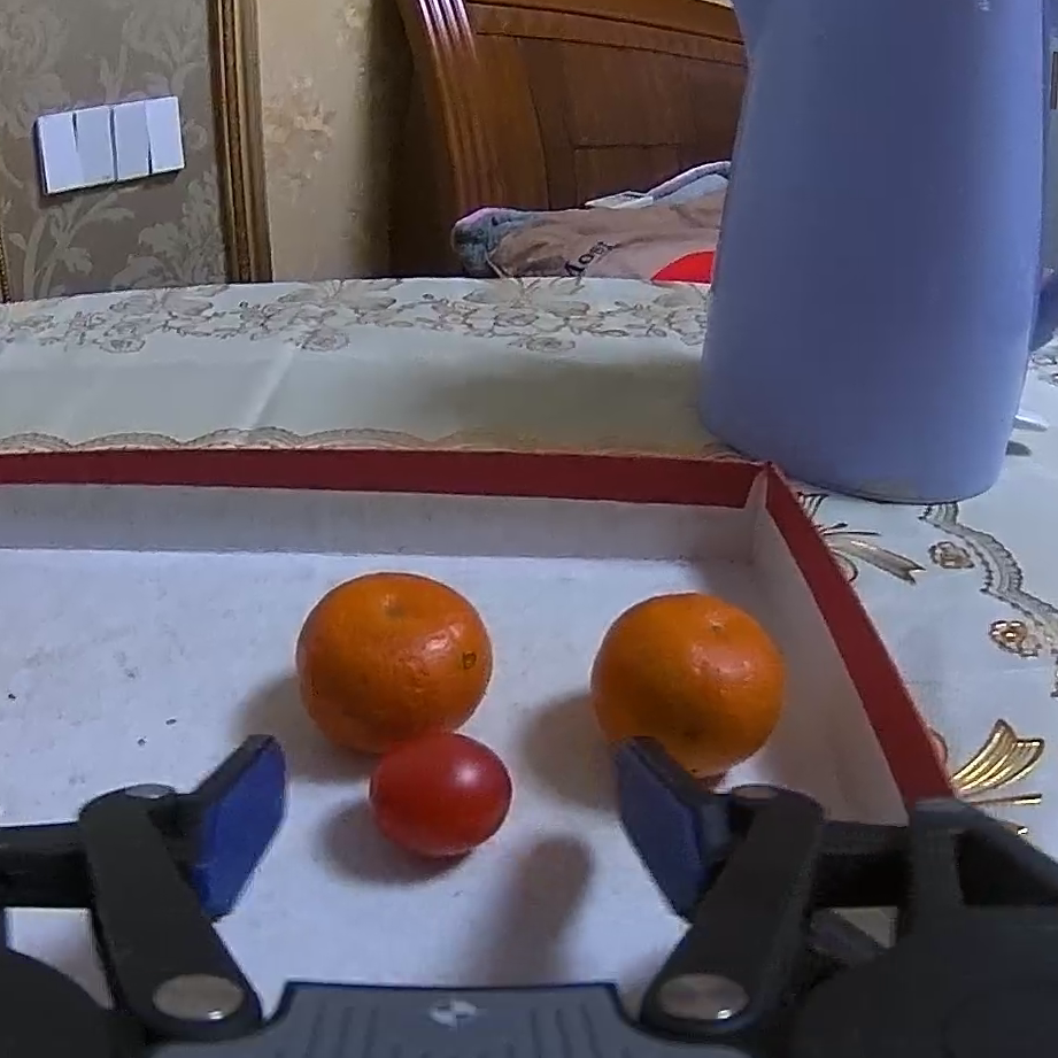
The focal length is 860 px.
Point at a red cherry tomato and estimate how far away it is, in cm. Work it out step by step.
Location: (439, 792)
Edge pixels: (378, 764), (499, 824)
Size in the image = sqrt((499 - 378)^2 + (824 - 764)^2) = 135 px
Real size ≈ 2.7 cm
Depth = focal length * real size / size in the image = 860 * 2.7 / 135 = 17.2 cm
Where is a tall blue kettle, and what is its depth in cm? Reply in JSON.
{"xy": [879, 294], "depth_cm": 28.2}
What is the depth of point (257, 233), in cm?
102.2
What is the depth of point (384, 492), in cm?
26.0
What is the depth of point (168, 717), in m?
0.21
